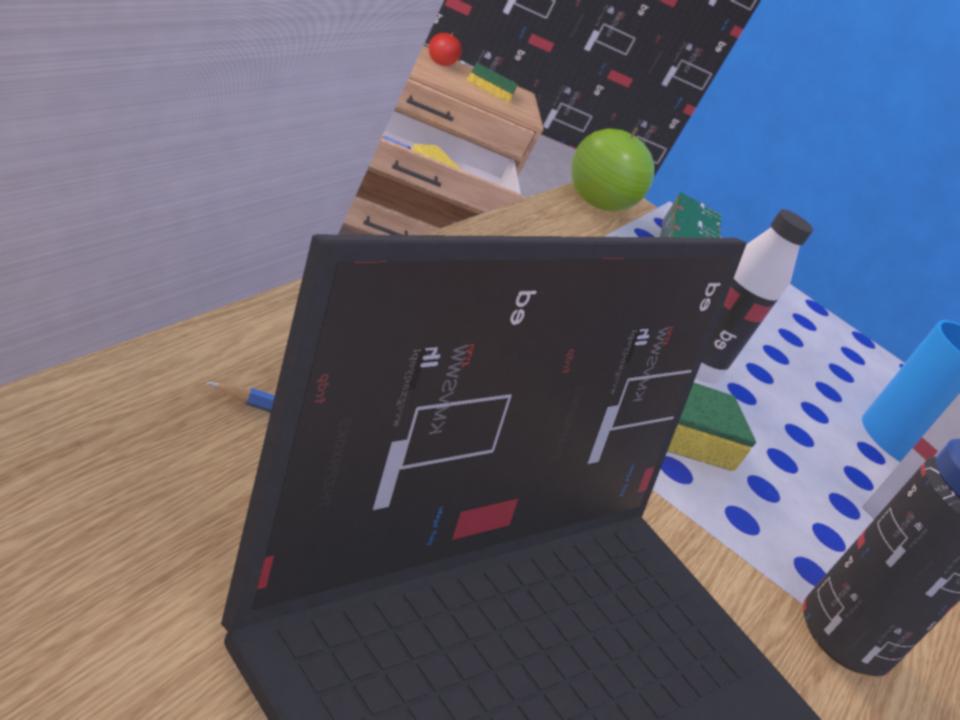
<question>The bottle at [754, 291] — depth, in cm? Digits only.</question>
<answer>89.0</answer>
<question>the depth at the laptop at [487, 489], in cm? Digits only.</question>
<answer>59.1</answer>
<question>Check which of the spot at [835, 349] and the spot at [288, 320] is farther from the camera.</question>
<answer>spot at [835, 349]</answer>
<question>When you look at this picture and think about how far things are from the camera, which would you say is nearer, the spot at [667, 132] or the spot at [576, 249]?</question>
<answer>spot at [576, 249]</answer>
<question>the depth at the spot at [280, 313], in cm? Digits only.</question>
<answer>74.2</answer>
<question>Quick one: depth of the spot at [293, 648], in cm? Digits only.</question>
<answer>51.3</answer>
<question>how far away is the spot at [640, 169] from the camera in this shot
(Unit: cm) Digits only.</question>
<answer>109.2</answer>
